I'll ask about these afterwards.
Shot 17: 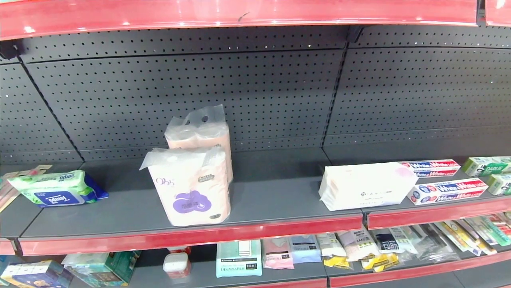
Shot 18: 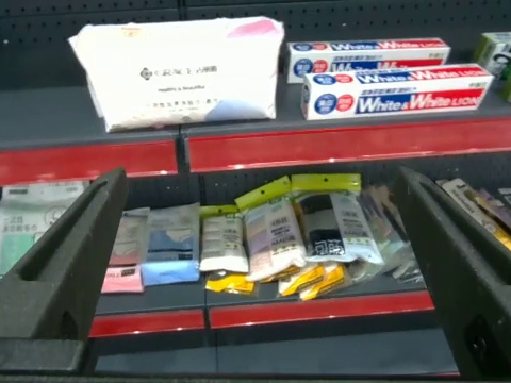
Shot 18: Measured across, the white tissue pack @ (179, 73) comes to 11.4 cm.
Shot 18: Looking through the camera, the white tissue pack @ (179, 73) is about 36.5 cm away.
